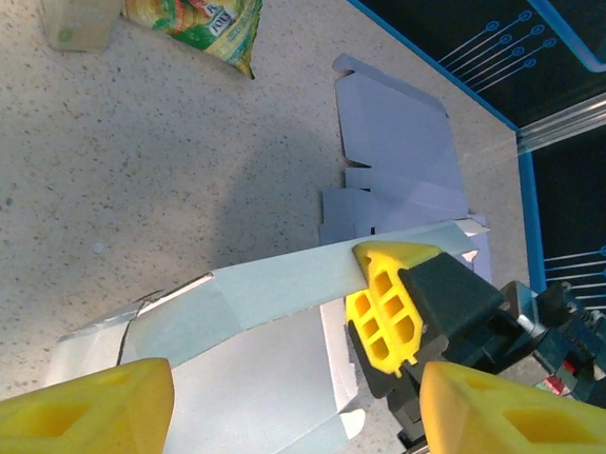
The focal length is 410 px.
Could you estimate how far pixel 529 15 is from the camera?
1.982 ft

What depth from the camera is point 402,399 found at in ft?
0.548

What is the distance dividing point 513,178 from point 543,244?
0.138m

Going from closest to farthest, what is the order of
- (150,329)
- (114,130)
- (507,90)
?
(150,329) < (114,130) < (507,90)

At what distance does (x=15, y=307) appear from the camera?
0.846ft

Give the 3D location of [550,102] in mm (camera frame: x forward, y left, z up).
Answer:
(764, -455, 228)

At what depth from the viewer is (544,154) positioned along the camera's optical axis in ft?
2.684

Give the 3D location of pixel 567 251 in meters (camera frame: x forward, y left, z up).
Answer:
(0.727, -0.464, -0.043)

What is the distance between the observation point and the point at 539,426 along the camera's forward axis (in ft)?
0.234

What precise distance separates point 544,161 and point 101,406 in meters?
0.916

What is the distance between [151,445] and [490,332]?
0.475 feet

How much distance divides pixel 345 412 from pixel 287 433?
2.72 inches

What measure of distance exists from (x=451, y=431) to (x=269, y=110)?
1.290 feet

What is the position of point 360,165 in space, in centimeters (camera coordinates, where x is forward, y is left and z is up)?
(48.9, -6.8, 7.2)

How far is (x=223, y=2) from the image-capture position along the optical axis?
37.7cm

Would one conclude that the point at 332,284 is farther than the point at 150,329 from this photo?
Yes

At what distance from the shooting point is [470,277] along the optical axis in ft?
0.618

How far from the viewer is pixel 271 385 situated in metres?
0.354

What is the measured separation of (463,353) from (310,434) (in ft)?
0.839

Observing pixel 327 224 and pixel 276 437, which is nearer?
pixel 276 437

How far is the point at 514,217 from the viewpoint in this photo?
27.86 inches

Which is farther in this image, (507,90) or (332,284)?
(507,90)

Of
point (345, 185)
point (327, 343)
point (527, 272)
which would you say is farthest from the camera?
point (527, 272)
